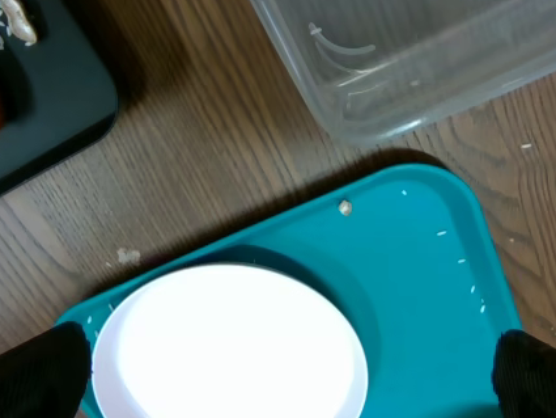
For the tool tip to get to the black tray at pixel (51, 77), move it 137 mm to the left, 27 mm up and 173 mm forward.
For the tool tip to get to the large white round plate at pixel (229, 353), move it 45 mm to the left, 158 mm down and 149 mm forward.
